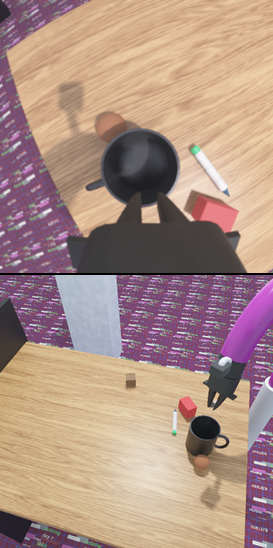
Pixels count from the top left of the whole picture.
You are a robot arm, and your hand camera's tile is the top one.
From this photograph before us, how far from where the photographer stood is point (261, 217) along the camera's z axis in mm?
308

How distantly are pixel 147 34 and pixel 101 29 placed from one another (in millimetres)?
93

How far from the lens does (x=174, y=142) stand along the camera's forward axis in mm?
331

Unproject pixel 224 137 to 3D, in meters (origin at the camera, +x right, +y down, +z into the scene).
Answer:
(0.152, 0.002, 0.327)

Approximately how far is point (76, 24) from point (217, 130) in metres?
0.347

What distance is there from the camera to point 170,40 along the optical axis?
350 millimetres

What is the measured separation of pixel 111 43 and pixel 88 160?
8.67 inches

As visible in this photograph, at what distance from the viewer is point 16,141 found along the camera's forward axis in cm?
131.8

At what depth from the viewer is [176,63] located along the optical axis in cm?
34.5

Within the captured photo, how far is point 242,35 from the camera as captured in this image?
34.5 cm

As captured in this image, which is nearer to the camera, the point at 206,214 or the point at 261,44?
the point at 206,214

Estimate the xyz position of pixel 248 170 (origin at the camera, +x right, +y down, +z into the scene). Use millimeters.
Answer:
(200, 60, 319)

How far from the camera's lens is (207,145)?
328 mm

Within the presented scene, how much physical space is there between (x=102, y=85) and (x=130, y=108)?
68 millimetres

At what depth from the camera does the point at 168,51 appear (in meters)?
0.348

